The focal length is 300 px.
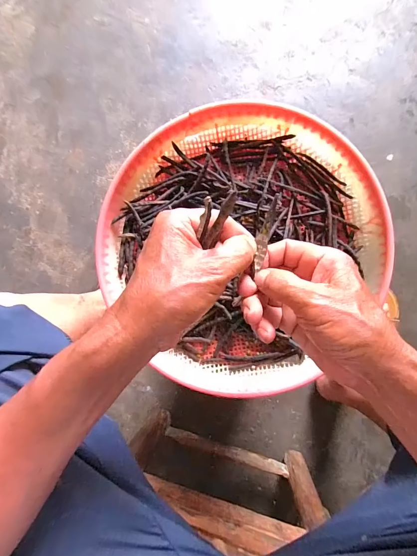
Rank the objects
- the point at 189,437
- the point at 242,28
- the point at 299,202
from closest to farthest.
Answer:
1. the point at 299,202
2. the point at 189,437
3. the point at 242,28

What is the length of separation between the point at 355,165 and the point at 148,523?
0.45m

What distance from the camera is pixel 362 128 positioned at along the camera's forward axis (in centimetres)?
65.4

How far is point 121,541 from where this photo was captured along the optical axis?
0.947 ft

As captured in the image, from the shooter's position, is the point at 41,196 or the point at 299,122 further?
the point at 41,196

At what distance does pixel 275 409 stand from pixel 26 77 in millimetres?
987

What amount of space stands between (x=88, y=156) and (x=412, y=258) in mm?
768

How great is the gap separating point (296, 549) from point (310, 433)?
0.35 m

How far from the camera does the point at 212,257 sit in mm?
206

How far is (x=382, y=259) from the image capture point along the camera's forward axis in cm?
35.0

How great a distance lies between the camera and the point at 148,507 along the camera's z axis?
0.31 meters

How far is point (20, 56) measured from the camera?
72.8 centimetres

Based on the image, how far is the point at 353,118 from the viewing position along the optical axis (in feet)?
2.16

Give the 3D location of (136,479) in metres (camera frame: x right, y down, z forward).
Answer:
(-0.078, 0.219, 0.324)

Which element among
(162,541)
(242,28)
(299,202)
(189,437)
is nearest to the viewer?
(162,541)

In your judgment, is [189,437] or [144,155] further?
[189,437]

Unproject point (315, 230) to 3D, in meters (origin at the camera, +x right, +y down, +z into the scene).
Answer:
(0.139, -0.061, 0.388)

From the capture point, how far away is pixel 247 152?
39.9 cm

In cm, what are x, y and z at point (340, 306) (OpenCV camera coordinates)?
(9.0, 1.9, 20.2)

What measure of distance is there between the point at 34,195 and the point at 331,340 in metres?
0.76

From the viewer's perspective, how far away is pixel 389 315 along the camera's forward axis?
64.2 cm

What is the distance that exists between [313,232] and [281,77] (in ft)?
1.58

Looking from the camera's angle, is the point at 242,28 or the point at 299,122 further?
the point at 242,28
